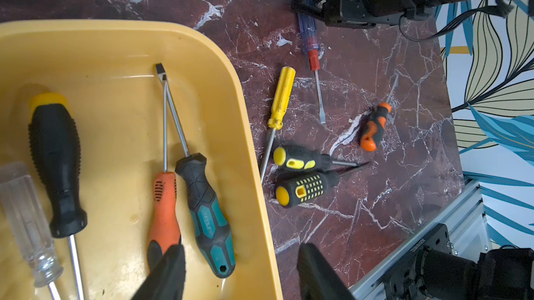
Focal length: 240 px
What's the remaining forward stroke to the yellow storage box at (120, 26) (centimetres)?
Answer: 8.7
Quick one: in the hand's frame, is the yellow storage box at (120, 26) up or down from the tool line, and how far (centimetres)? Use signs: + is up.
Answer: 6.7
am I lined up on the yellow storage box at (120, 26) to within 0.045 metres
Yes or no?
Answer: No
